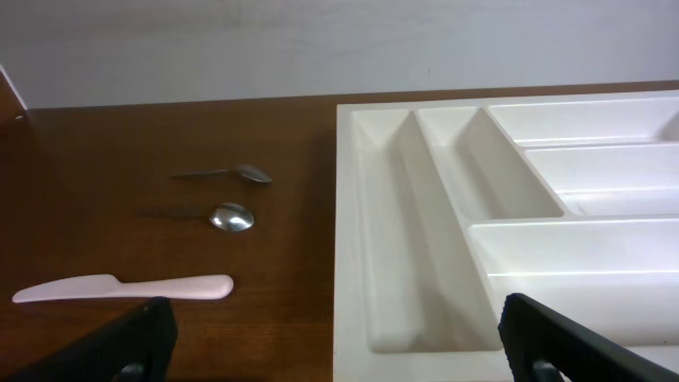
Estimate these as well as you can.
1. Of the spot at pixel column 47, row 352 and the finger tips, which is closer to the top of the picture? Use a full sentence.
The finger tips are closer to the top edge than the spot at pixel column 47, row 352.
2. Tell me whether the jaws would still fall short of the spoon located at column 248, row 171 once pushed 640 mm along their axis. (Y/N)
N
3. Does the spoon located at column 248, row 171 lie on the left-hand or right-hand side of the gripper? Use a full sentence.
In this image, the spoon located at column 248, row 171 sits on the gripper's left.
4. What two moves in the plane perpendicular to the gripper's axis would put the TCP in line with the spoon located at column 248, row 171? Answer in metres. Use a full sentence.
The alignment correction needed for the spoon located at column 248, row 171 in the gripper frame is 0.105 m to the left and 0.080 m down.
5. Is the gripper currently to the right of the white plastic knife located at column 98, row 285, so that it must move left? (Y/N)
Y
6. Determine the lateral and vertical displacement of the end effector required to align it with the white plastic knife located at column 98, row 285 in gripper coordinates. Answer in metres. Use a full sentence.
The alignment correction needed for the white plastic knife located at column 98, row 285 in the end effector's frame is 0.198 m to the left and 0.120 m down.
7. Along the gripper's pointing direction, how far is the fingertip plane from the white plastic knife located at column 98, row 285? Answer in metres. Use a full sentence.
Only counting the approach direction, the white plastic knife located at column 98, row 285 is forward of the fingertip plane by 0.145 m.
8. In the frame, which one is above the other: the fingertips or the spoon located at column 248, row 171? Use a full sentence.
The spoon located at column 248, row 171 appears above the fingertips in the frame.
